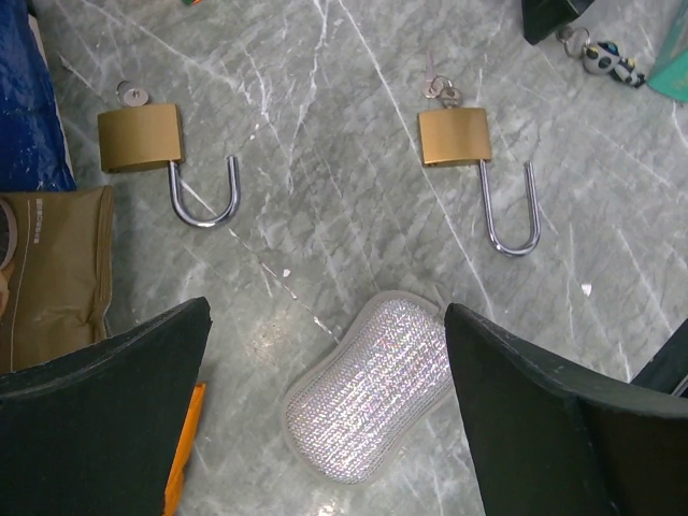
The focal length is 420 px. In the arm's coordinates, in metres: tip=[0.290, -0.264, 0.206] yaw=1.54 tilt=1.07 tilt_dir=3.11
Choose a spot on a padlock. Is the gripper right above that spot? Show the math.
Padlock: at (455, 134)
Spot straight below the gripper: (338, 328)
Offset right in the picture ≈ 0.094 m
Offset up in the picture ≈ 0.156 m
Picture right, in the arm's axes = (cos(yaw), sin(yaw)) = (cos(1.54), sin(1.54)) = (0.031, 1.000)
Picture up, in the arm's axes = (-sin(yaw), cos(yaw)) = (-1.000, 0.031)
Move = offset right × picture right + offset up × picture up = 0.094 × (0.031, 1.000) + 0.156 × (-1.000, 0.031) = (-0.153, 0.099) m
Goal = tip + move = (0.290, -0.264) + (-0.153, 0.099) = (0.137, -0.165) m
Length of the move = √((-0.153)² + 0.099²) = 0.182 m
Lined up (within 0.02 m)? 0.182 ≥ 0.02, so no
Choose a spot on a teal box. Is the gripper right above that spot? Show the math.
Teal box: at (668, 80)
Spot straight below the gripper: (338, 328)
Offset right in the picture ≈ 0.274 m
Offset up in the picture ≈ 0.206 m
Picture right, in the arm's axes = (cos(yaw), sin(yaw)) = (cos(1.54), sin(1.54)) = (0.031, 1.000)
Picture up, in the arm's axes = (-sin(yaw), cos(yaw)) = (-1.000, 0.031)
Move = offset right × picture right + offset up × picture up = 0.274 × (0.031, 1.000) + 0.206 × (-1.000, 0.031) = (-0.198, 0.280) m
Goal = tip + move = (0.290, -0.264) + (-0.198, 0.280) = (0.092, 0.016) m
Length of the move = √((-0.198)² + 0.280²) = 0.343 m
Lined up (within 0.02 m)? 0.343 ≥ 0.02, so no
